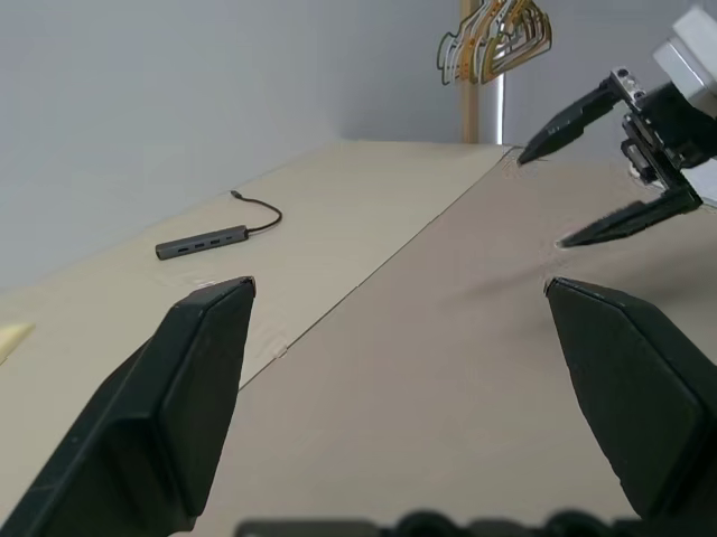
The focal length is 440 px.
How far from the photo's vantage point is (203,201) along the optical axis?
2.210 feet

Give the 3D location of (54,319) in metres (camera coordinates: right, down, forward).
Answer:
(-0.322, 0.051, 0.464)

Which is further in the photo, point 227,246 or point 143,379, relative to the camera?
point 227,246

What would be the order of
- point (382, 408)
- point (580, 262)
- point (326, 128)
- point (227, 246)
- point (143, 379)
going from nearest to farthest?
point (143, 379), point (382, 408), point (580, 262), point (227, 246), point (326, 128)

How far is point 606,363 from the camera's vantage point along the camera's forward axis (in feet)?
0.26

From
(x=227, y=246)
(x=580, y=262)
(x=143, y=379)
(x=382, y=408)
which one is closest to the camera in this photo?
(x=143, y=379)

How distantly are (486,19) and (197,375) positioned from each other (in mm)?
780

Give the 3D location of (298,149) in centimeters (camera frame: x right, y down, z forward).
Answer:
(-10.6, -22.9, 81.5)

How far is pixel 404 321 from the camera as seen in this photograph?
37.0 cm

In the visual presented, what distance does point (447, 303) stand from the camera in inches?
15.16

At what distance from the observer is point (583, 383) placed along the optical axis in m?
0.09

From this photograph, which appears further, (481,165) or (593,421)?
(481,165)

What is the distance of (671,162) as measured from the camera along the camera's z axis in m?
0.25

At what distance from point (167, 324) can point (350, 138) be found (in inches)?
35.50

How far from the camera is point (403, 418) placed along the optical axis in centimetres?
27.6

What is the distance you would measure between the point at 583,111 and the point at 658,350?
0.26m

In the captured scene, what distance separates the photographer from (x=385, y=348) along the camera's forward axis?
1.122 feet

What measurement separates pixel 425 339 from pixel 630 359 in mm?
274

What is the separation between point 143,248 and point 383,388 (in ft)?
1.41

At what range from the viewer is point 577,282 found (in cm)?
9.6

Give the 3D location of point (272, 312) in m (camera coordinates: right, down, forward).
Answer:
(-0.077, 0.038, 0.407)

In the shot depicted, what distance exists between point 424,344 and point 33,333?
0.40 metres
